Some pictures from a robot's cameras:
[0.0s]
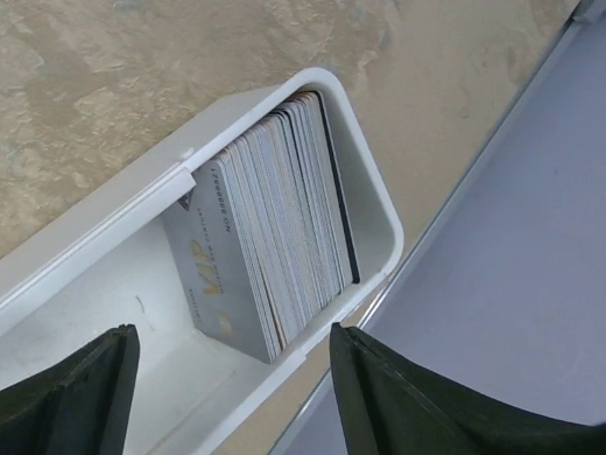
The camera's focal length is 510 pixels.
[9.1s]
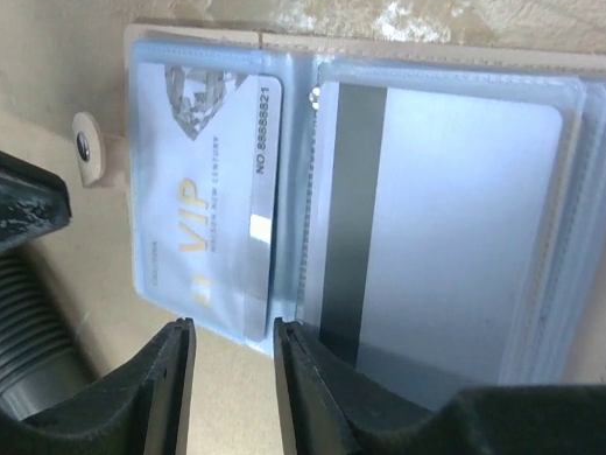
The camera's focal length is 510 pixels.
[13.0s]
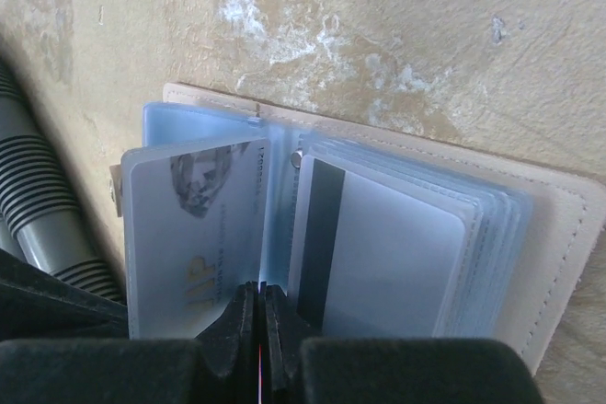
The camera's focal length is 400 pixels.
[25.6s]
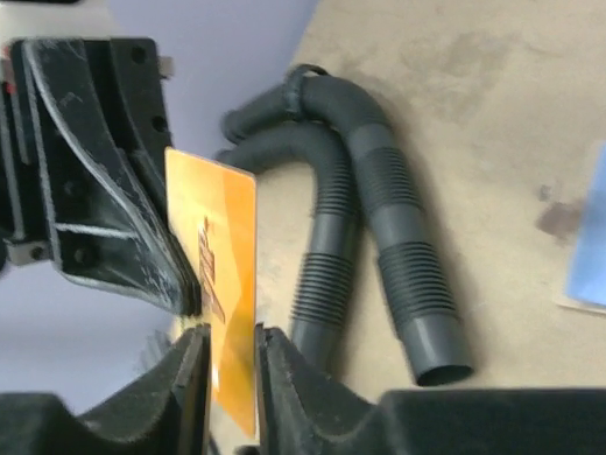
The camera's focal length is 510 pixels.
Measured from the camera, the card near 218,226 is 15.3 cm away.
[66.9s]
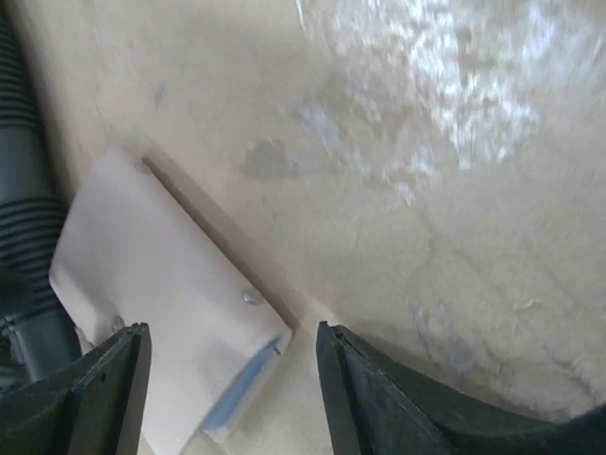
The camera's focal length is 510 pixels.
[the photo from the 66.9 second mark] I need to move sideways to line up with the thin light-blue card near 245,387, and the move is 0.4 cm right.
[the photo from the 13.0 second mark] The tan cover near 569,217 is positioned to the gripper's right.
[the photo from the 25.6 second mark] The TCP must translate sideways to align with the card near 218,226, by 0.4 cm left.
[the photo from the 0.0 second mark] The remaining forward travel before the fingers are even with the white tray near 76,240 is 3.3 cm.
